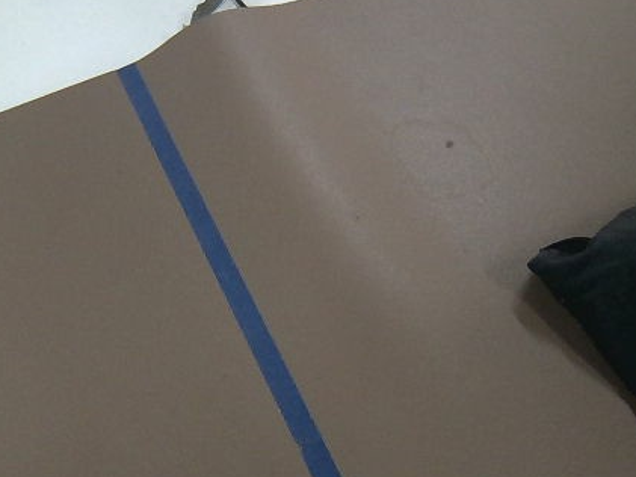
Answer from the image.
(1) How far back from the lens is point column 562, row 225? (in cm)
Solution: 31.3cm.
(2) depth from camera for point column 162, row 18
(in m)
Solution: 0.523m.
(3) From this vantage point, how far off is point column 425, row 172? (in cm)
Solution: 32.8cm.
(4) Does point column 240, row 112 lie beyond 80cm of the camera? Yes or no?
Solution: No.
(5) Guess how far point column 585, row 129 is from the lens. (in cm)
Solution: 33.7cm.
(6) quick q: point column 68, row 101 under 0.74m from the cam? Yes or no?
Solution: Yes.
